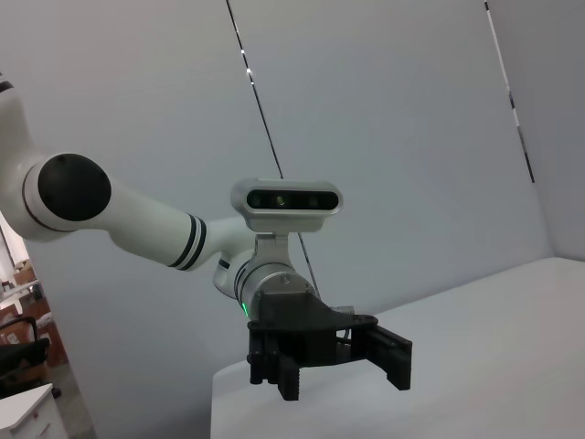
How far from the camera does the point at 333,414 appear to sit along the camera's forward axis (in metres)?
0.602

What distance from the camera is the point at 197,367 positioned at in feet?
2.945

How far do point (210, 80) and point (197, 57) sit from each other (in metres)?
0.039

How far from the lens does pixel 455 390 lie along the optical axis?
57.5 centimetres

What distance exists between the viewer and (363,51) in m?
0.890

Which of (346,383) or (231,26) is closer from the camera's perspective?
(346,383)

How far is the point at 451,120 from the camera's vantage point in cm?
92.0

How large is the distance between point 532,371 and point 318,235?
1.382 feet

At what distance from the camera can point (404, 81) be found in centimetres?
90.4

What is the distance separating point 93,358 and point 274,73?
0.530 m

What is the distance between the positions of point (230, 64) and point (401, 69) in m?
0.275

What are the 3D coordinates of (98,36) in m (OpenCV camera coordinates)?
(-0.299, -0.276, 0.834)

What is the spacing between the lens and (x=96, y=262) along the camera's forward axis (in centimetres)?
86.5

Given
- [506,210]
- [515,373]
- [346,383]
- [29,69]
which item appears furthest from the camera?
[506,210]

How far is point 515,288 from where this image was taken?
845mm

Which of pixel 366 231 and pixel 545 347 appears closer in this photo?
pixel 545 347

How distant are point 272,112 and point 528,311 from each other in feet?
1.559

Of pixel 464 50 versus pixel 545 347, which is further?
pixel 464 50

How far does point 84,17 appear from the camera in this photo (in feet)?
2.721

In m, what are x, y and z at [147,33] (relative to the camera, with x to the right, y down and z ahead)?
(-0.228, -0.284, 0.844)

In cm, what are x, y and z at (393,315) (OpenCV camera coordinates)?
(15.1, 15.1, 88.2)

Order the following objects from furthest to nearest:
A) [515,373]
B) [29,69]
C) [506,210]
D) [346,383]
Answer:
[506,210]
[29,69]
[346,383]
[515,373]

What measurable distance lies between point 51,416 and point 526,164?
1780 millimetres
